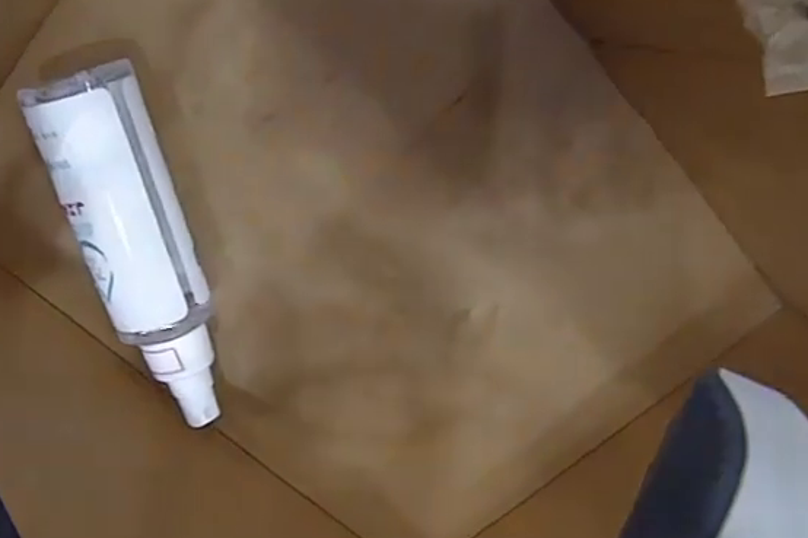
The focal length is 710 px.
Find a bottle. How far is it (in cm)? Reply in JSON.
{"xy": [94, 133], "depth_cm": 22.7}
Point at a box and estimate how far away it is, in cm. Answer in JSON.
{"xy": [489, 197], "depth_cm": 27.4}
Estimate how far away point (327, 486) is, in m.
0.339
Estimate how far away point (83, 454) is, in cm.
25.2
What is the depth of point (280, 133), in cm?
26.2
